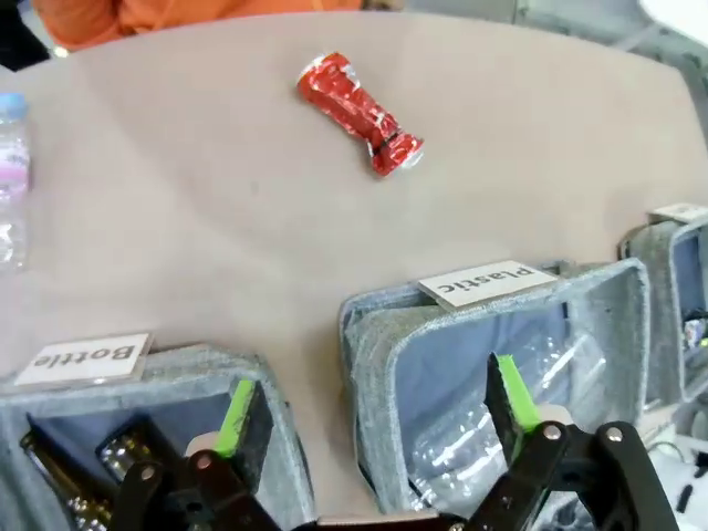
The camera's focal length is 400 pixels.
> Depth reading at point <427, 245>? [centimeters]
37.8 centimetres from the camera.
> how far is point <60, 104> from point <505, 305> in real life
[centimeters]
I get 43.7 centimetres.
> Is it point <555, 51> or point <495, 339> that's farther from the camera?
Point <555, 51>, I'd say.
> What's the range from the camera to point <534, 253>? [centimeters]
It's 41.2 centimetres away.
